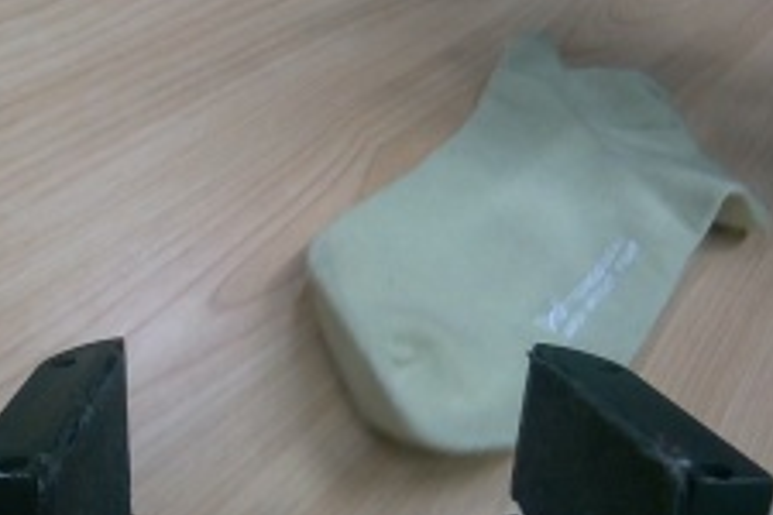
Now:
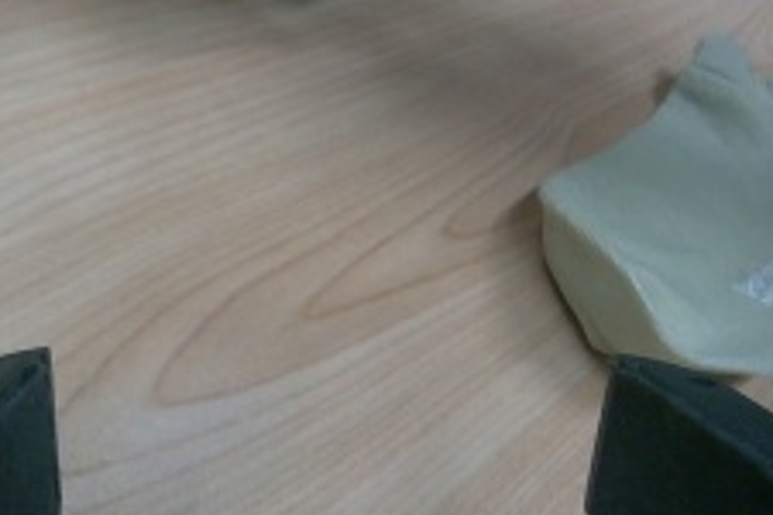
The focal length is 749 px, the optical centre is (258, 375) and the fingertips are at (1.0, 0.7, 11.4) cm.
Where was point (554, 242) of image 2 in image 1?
[320, 309]
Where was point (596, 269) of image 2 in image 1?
[348, 346]
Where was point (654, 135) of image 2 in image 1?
[460, 151]
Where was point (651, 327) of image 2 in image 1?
[397, 415]
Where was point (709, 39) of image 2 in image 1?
[523, 35]
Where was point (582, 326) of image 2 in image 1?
[354, 400]
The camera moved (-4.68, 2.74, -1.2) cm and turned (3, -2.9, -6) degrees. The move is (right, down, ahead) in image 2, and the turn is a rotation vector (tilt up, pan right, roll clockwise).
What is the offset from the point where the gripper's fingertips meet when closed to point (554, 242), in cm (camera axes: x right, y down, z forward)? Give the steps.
Match in image 1: (320, 309)
Lens distortion: small
Without the rotation = (320, 309) rotated by (-3, 2.9, 6) degrees = (363, 357)
Shift in x = 363 − 554 = -191 px
Pixels from centre = 363 − 258 = 105 px
Depth = (focal length × move right − pixels from centre × move ahead) / shift = (749 × (-4.68) − 105 × (-1.2)) / (-191) = (-3505.32 − (-126)) / (-191) = -3379.32 / (-191) = 17.7 cm
Right of the camera = (x − centre x) × depth / focal length = (554 − 258) × 17.7 / 749 = 7.0 cm
Down from the camera = (y − centre y) × depth / focal length = (242 − 375) × 17.7 / 749 = -3.1 cm
From the fingertips = (right, down, depth) − fingertips = (7.0, -3.1, 17.7) − (1.0, 0.7, 11.4) = (6.0, -3.8, 6.3) cm
Would closing now pinch that exact spot? no
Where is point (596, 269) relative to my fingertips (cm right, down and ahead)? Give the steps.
Match in image 1: (348, 346)
Lens distortion: small
Without the rotation = (348, 346) rotated by (-3, 2.9, 6) degrees = (387, 397)
Shift in x = 387 − 596 = -209 px
Pixels from centre = 387 − 258 = 129 px
Depth = (focal length × move right − pixels from centre × move ahead) / shift = (749 × (-4.68) − 129 × (-1.2)) / (-209) = (-3505.32 − (-154.8)) / (-209) = -3350.52 / (-209) = 16.0 cm
Right of the camera = (x − centre x) × depth / focal length = (596 − 258) × 16.0 / 749 = 7.2 cm
Down from the camera = (y − centre y) × depth / focal length = (269 − 375) × 16.0 / 749 = -2.3 cm
From the fingertips = (right, down, depth) − fingertips = (7.2, -2.3, 16.0) − (1.0, 0.7, 11.4) = (6.2, -3.0, 4.6) cm
Would closing now pinch that exact spot? no
